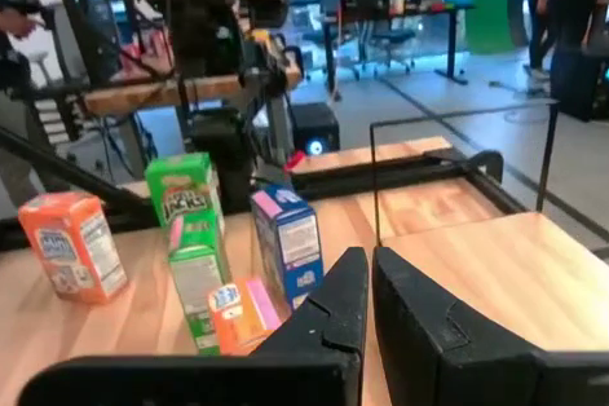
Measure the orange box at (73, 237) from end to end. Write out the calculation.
Physical size ≈ 13.3 cm
Edge pixels: (51, 194), (105, 301)
Apparent size = sqrt((105 - 51)^2 + (301 - 194)^2) = 120 px
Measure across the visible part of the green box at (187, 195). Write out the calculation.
Physical size ≈ 8.2 cm
Edge pixels: (151, 201), (217, 191)
Apparent size = sqrt((217 - 151)^2 + (201 - 191)^2) = 67 px
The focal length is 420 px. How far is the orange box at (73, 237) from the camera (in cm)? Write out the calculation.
Depth = focal length * physical size / apparent size = 420 * 13.3 / 120 = 46.5 cm
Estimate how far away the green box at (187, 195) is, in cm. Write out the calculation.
Depth = focal length * physical size / apparent size = 420 * 8.2 / 67 = 51.4 cm
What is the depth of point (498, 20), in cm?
407.7
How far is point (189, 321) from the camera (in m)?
0.38
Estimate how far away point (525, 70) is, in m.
4.06
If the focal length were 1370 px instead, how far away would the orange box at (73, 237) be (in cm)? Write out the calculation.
Depth = focal length * physical size / apparent size = 1370 * 13.3 / 120 = 151.8 cm
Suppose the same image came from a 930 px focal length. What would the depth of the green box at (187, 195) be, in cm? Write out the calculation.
Depth = focal length * physical size / apparent size = 930 * 8.2 / 67 = 113.8 cm
